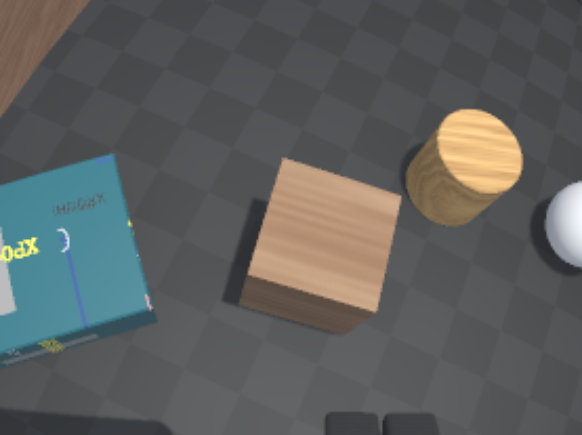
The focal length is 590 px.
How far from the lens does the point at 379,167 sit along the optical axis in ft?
0.850

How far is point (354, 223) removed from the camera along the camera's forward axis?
199 mm

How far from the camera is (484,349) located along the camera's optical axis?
0.774 ft

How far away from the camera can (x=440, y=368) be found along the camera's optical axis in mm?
230

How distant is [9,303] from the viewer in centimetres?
18.9

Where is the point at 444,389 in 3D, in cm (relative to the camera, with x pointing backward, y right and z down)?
(-22.7, 6.2, 7.0)

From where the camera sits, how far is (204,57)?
266mm

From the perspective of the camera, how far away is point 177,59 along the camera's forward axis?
0.865 ft

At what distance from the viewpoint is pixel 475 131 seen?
0.228 meters
